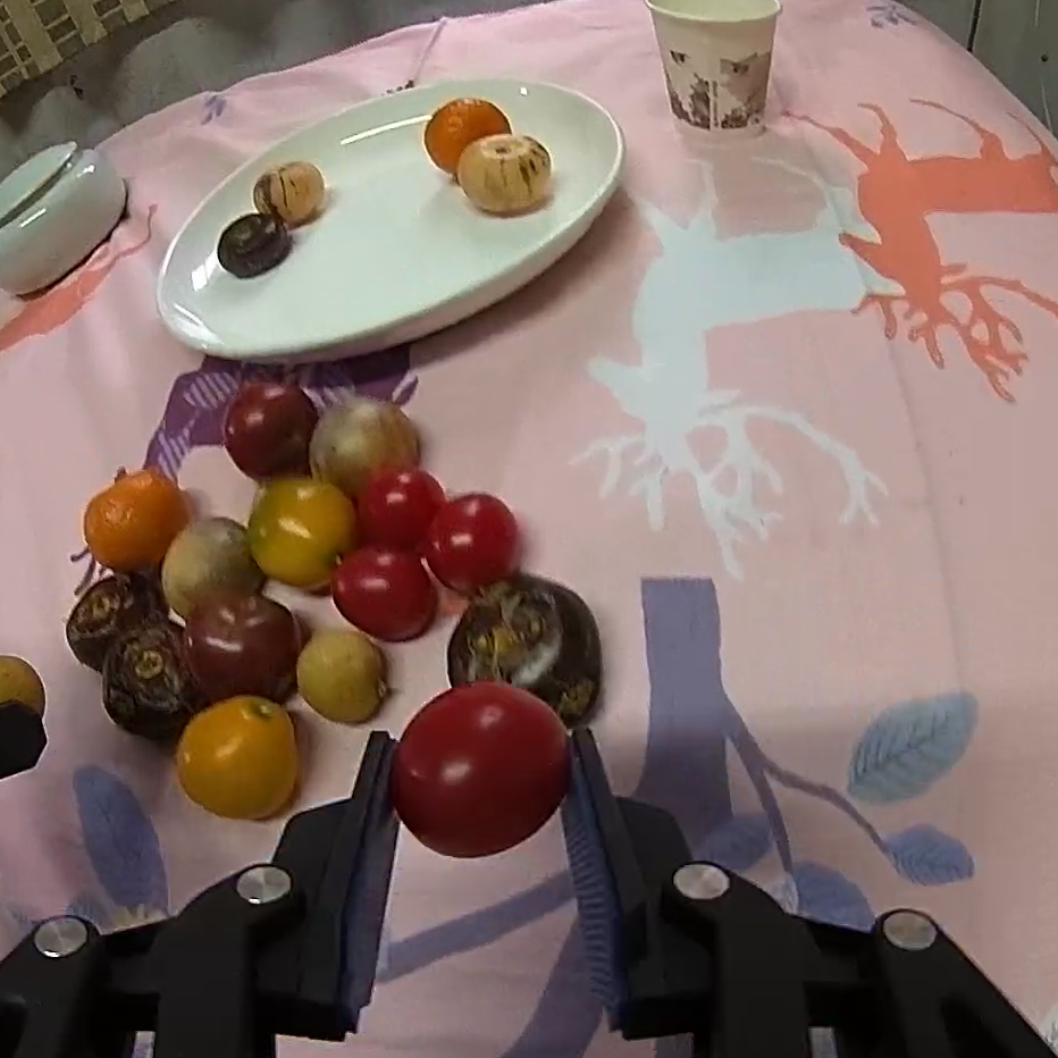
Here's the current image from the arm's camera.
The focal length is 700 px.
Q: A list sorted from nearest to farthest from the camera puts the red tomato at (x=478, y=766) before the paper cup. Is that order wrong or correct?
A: correct
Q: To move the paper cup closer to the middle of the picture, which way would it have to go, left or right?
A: left
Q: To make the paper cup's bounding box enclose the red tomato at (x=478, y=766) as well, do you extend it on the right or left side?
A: left
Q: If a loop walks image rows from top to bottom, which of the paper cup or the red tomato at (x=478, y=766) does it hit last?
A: the red tomato
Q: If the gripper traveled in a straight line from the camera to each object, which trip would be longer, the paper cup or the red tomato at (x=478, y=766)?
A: the paper cup
